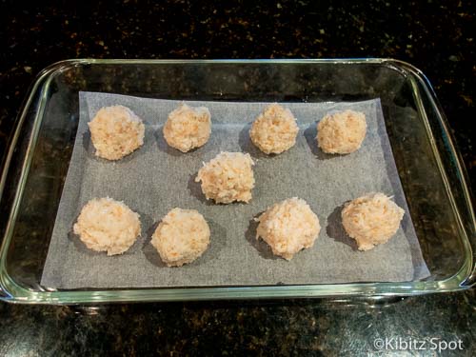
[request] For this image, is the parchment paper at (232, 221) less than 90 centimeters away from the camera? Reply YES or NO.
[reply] YES
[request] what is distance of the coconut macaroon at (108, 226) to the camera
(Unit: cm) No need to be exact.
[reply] 51
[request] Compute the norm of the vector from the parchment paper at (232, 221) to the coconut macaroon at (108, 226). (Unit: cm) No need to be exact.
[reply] 10
